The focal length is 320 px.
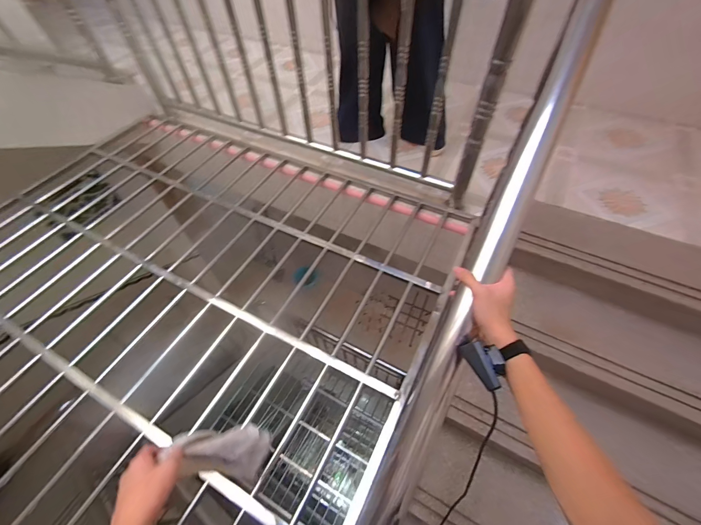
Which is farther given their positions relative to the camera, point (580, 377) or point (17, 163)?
point (17, 163)

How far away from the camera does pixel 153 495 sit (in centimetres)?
41.3

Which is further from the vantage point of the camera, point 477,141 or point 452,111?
point 452,111

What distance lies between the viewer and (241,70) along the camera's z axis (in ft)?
4.503

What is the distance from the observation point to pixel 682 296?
1039mm

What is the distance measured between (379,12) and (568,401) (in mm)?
1444

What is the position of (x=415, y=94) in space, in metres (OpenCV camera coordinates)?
(0.285, -0.735, 1.385)

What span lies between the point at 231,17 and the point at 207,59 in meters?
0.296

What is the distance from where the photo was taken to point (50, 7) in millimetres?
1341

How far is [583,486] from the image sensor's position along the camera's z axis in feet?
1.139

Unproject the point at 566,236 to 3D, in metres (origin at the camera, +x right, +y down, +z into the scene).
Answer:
(0.862, -0.103, 1.265)

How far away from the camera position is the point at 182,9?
127.8cm

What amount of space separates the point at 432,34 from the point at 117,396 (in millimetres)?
1614

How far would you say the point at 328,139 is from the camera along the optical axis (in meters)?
1.661

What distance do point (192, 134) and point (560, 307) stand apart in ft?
6.323

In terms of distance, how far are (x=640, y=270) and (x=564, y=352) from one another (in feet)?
1.302

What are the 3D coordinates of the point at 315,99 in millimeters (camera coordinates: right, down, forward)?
(-186, -869, 1689)

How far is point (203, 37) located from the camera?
1323 millimetres

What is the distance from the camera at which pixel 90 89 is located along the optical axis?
5.192 feet

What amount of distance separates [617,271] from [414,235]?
0.721 meters

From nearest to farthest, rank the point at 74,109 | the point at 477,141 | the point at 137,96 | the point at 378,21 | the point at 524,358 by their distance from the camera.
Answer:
the point at 524,358
the point at 378,21
the point at 477,141
the point at 74,109
the point at 137,96

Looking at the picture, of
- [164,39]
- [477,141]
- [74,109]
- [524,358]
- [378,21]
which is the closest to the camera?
[524,358]
